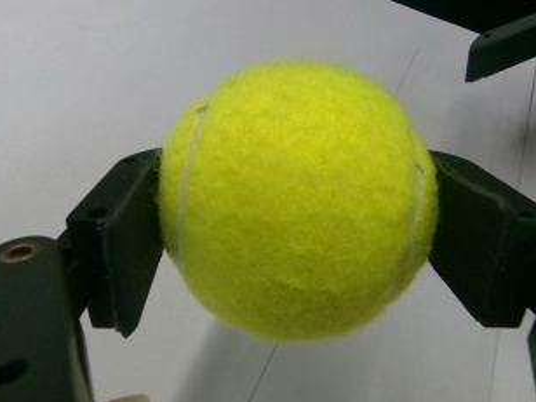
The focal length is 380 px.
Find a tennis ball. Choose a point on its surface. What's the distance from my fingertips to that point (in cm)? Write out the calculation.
Where the fingertips would meet: at (282, 192), depth ≈ 10.8 cm
Tennis ball: at (298, 204), depth ≈ 5.8 cm
Forward = object depth - fingertip depth = 5.8 - 10.8 = -5.0 cm
Right of the fingertips ≈ 0.0 cm
Down from the fingertips ≈ 0.4 cm
Straight-line distance = sqrt(forward^2 + right^2 + down^2) = sqrt((-5.0)^2 + 0.0^2 + 0.4^2) = 5.0 cm
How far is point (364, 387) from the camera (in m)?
0.158
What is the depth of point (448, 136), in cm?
25.5
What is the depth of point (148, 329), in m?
0.157
